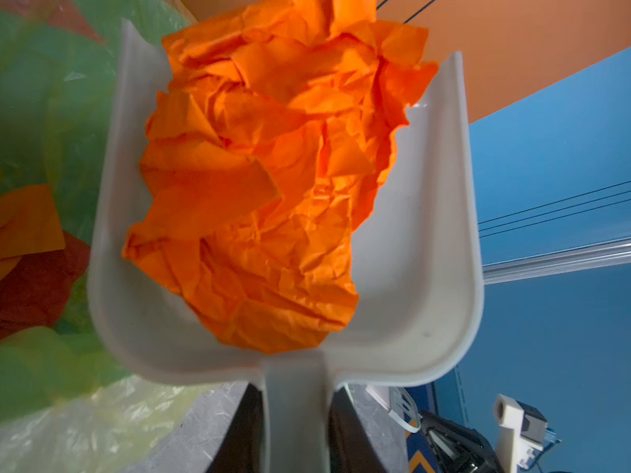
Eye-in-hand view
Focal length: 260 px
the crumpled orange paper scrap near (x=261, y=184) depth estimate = 3.0 inches.
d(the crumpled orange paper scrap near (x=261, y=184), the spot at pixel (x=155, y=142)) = 1.6 inches.
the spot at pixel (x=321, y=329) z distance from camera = 3.1 inches.
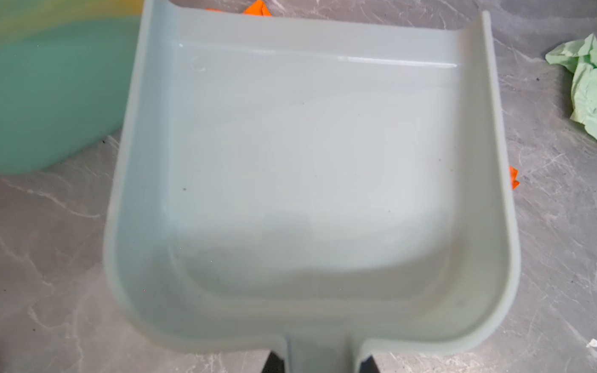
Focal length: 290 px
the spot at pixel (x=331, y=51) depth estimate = 4.9 inches.
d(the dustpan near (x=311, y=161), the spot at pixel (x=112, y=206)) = 2.7 inches.
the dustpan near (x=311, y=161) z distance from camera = 4.6 inches.
